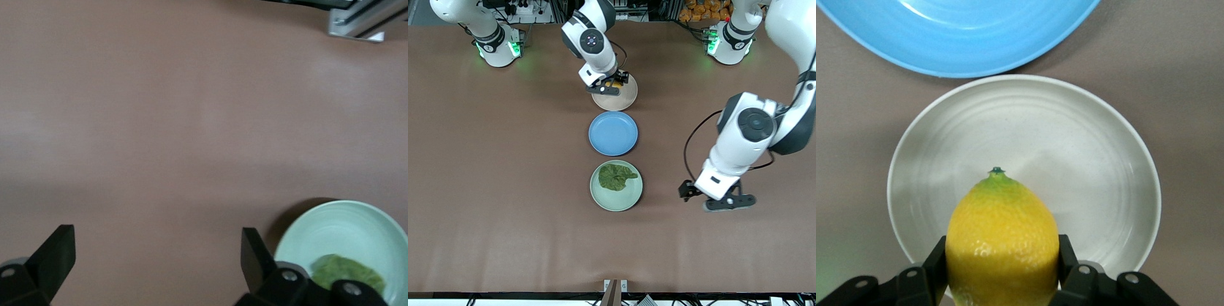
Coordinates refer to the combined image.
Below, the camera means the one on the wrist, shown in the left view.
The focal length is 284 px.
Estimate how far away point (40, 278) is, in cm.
11.6
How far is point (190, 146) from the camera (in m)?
0.39
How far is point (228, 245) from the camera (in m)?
0.39
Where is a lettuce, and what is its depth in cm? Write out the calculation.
Pixel: (346, 271)
Edges: (313, 270), (382, 276)
Size in pixels = √((382 - 313)² + (276 - 270)²) = 69 px
True size ≈ 9.6 cm
Depth = focal length · true size / size in pixels = 284 · 9.6 / 69 = 39.5 cm
